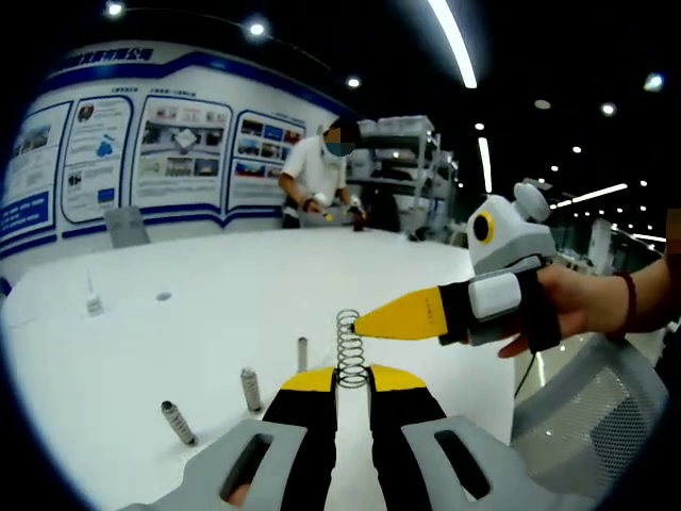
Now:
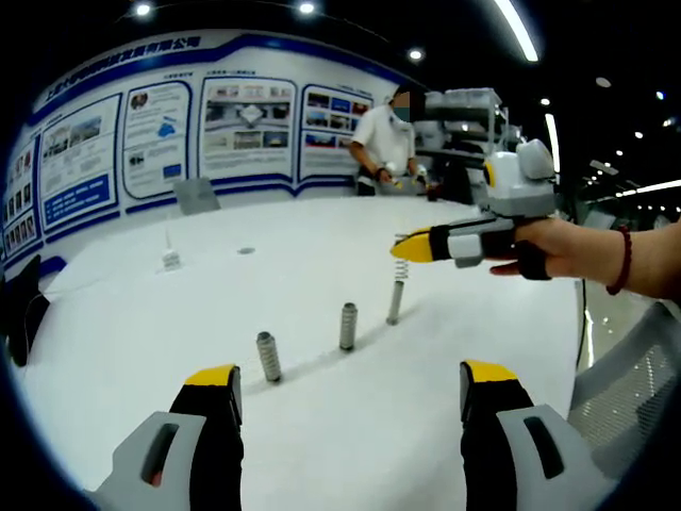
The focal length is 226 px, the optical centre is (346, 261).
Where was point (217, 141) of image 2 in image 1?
[150, 166]
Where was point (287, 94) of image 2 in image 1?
[222, 119]
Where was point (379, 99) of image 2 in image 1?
[312, 128]
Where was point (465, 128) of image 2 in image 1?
[396, 155]
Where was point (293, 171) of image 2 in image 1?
[221, 202]
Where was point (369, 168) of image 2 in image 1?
[296, 199]
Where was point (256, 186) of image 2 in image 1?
[185, 217]
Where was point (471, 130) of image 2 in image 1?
[402, 157]
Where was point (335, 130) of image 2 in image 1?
[266, 159]
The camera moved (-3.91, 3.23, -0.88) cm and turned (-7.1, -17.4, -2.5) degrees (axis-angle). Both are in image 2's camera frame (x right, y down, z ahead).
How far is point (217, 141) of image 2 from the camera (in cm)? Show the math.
Same point in image 1: (150, 166)
Lens distortion: too large to triangulate
Estimated depth ≈ 158.4 cm
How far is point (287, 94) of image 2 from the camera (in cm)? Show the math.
Same point in image 1: (222, 119)
Lens distortion: too large to triangulate
Estimated depth ≈ 175.1 cm
